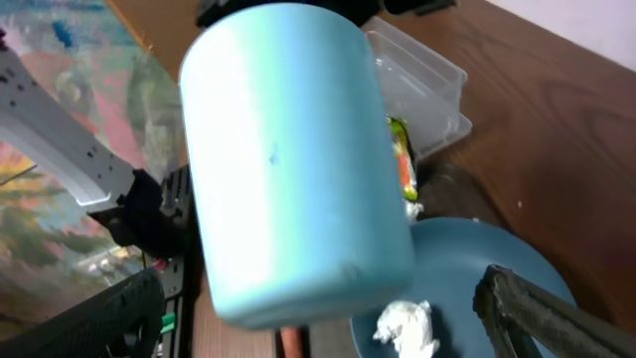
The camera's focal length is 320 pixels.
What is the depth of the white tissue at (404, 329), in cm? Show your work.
Physical span ≈ 5.4 cm
Endpoints: (378, 329), (431, 329)
Span in the image = 431 - 378 = 53 px
Distance from the camera = focal length × physical span / span in the image = 320 × 5.4 / 53 = 32.6 cm
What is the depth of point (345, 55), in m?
0.103
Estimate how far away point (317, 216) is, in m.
0.084
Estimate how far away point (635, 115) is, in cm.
42.8
